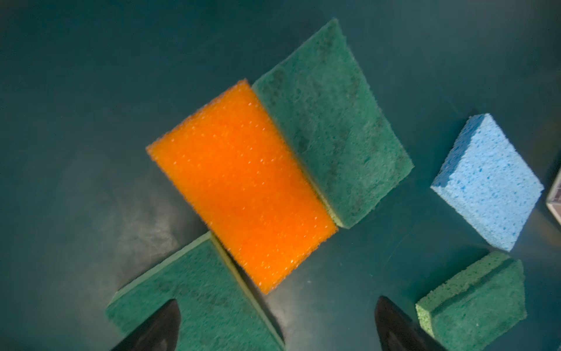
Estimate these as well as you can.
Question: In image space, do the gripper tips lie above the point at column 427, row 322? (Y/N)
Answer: Y.

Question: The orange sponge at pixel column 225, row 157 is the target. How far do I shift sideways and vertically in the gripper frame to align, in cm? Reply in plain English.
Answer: The sideways and vertical offset from the gripper's axis to the orange sponge at pixel column 225, row 157 is 3.3 cm left and 4.7 cm up.

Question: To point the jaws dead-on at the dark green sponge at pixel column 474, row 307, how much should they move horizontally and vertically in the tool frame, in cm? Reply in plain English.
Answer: To line the gripper up with the dark green sponge at pixel column 474, row 307 in its own frame, it should move 18.8 cm right and 9.3 cm down.

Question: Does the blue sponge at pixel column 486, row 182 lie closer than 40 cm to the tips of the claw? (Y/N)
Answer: Y

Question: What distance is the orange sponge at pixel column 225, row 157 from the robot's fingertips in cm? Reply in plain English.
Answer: 7.8 cm, roughly.

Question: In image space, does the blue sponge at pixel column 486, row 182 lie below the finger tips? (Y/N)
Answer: N.

